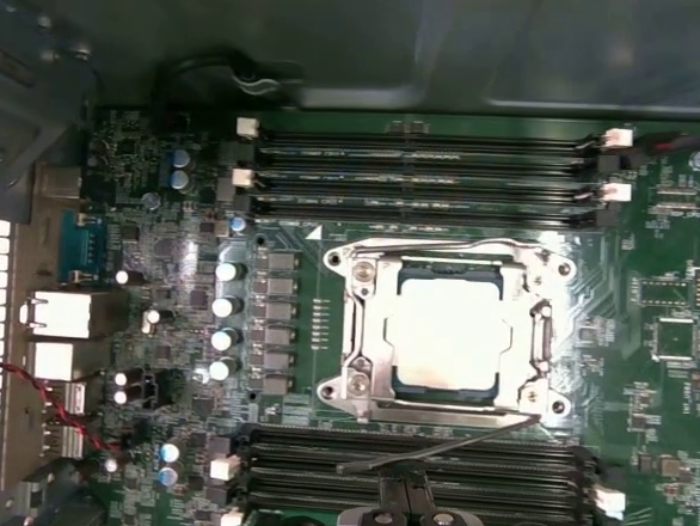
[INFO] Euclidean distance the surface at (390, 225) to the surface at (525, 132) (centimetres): 6.7
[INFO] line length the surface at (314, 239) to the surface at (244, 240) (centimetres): 3.0
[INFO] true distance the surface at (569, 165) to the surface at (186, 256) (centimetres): 16.3
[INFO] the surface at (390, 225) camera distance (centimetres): 19.8
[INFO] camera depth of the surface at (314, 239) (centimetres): 20.0
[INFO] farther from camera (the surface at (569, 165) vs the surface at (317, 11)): surface at (569, 165)
